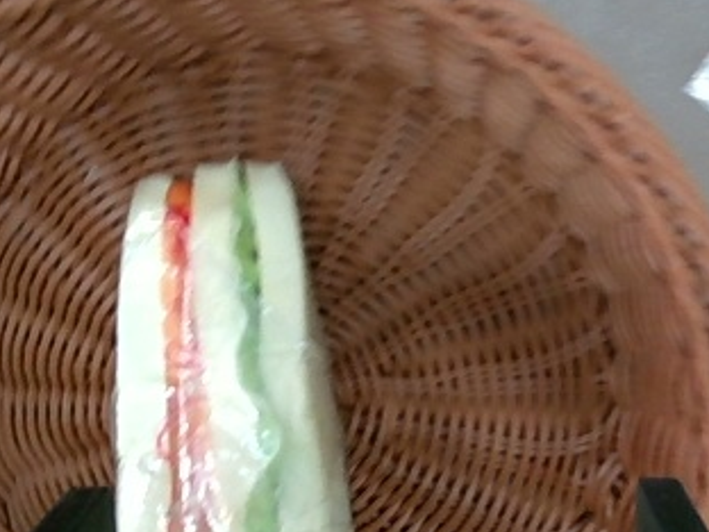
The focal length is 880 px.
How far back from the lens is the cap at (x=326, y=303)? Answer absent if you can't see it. absent
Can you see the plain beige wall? No
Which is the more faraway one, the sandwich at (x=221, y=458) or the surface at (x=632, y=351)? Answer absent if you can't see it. The surface at (x=632, y=351)
